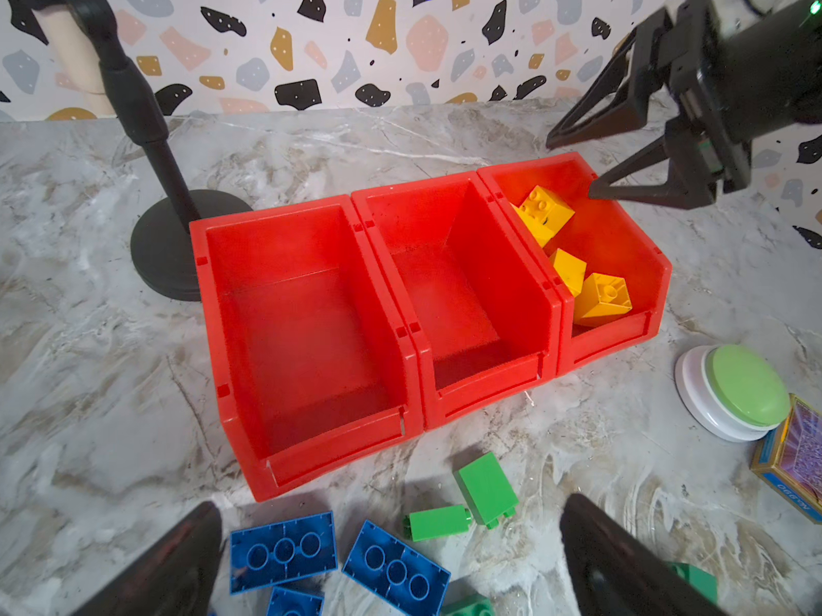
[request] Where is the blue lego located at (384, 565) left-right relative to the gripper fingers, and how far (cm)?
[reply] 0.2 centimetres left
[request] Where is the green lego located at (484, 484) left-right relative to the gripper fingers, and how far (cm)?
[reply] 7.2 centimetres right
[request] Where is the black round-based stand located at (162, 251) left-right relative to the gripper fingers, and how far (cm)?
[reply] 19.7 centimetres left
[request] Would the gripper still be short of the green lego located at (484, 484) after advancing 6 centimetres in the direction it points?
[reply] Yes
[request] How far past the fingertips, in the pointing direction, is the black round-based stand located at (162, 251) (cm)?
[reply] 24.0 centimetres
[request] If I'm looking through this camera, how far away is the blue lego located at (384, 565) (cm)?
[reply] 22.3 centimetres
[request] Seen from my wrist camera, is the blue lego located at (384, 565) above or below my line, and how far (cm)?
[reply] 14.3 centimetres down
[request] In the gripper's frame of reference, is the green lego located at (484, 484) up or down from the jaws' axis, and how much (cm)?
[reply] 12.6 centimetres down
